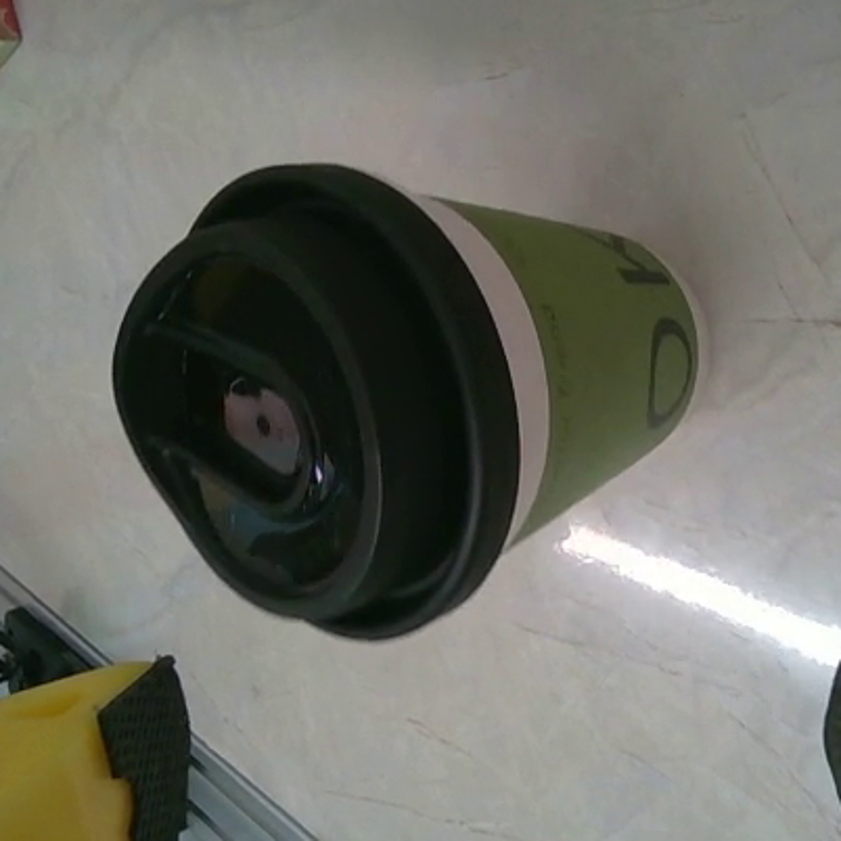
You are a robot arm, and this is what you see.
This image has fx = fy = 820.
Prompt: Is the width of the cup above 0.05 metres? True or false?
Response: True

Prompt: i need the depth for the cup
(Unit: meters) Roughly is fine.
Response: 0.12 metres

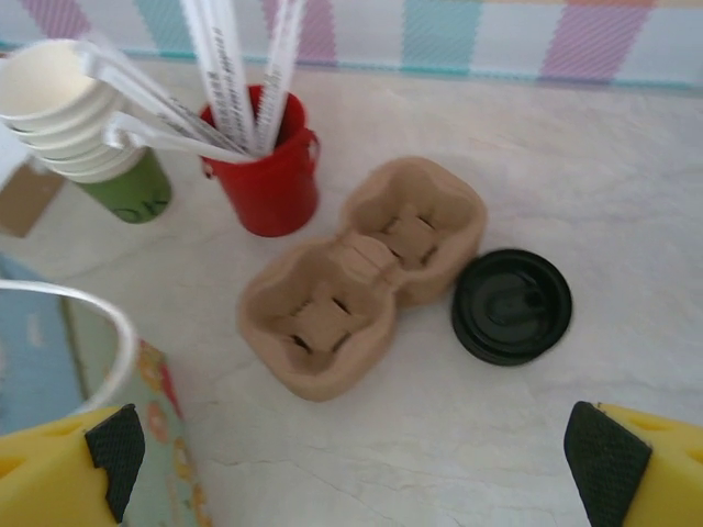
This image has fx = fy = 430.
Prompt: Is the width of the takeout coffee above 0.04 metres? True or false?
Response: True

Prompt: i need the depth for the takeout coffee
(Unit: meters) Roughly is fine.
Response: 0.36 metres

